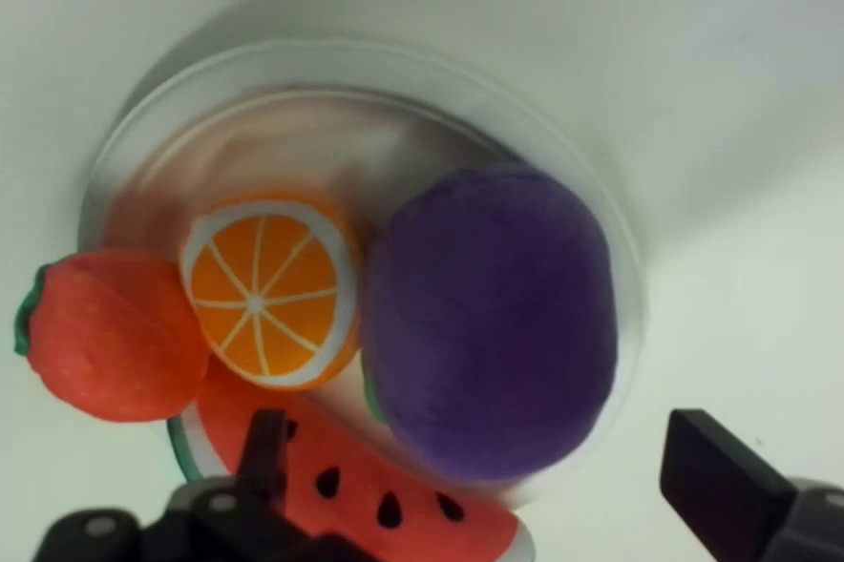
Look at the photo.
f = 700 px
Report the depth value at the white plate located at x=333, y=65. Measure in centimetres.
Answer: Approx. 18.6 centimetres.
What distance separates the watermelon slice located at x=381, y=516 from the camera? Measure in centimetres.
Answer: Approx. 22.4 centimetres.
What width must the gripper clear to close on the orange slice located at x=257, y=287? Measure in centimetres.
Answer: Approx. 4.6 centimetres.
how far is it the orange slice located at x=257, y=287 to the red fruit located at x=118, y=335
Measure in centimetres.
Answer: Approx. 4.0 centimetres.
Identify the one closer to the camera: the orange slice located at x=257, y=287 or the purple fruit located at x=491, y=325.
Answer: The purple fruit.
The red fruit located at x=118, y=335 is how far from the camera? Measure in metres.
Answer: Approx. 0.188 metres.
